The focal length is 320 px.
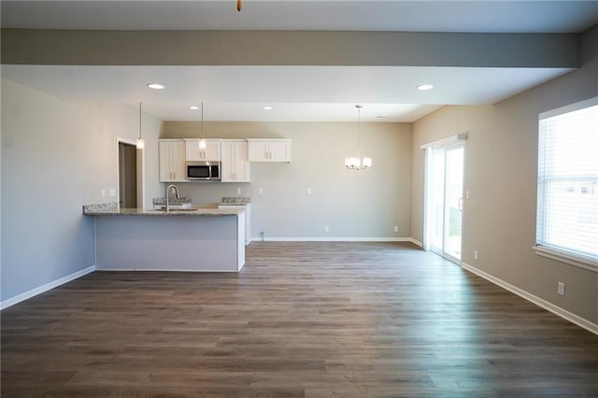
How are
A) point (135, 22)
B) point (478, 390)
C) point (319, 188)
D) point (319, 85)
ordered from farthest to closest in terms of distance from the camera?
1. point (319, 188)
2. point (319, 85)
3. point (135, 22)
4. point (478, 390)

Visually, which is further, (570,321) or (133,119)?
(133,119)

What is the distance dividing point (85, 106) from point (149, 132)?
2135 mm

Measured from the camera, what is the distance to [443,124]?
5.89 metres

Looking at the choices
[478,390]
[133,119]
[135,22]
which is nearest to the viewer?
[478,390]

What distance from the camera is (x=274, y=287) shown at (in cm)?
416

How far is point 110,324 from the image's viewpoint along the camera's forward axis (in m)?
3.04

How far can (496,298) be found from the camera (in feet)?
12.5

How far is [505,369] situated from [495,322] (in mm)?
887

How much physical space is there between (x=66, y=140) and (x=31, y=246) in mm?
1414

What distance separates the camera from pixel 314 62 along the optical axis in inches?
119

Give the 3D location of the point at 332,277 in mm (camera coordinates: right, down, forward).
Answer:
(473, 1126, 4590)

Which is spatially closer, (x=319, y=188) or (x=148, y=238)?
(x=148, y=238)

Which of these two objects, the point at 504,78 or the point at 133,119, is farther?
the point at 133,119

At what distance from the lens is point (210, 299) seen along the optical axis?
372cm

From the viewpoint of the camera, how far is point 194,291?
398cm

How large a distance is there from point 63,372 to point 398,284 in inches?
142

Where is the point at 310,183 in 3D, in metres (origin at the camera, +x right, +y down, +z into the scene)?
(0.27, -0.36, 7.52)

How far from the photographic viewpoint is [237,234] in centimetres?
491

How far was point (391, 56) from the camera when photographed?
3.04 meters

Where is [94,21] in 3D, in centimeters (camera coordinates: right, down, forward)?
(-182, -158, 287)

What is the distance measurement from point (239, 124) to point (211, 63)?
448 cm

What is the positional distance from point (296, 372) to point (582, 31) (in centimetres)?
390
